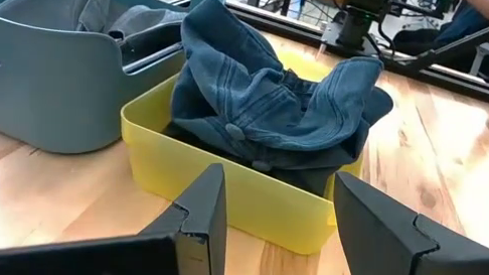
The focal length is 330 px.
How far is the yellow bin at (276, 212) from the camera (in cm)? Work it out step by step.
True size ≈ 18.2 cm
Edge pixels: (122, 108), (325, 240)
Apparent size = √((325 − 122)² + (240 − 108)²) = 242 px
Distance from the camera = focal length × true size / apparent size = 330 × 18.2 / 242 = 24.8 cm
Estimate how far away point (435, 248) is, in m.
0.061
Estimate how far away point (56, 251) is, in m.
0.034
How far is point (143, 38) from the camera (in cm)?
35.8
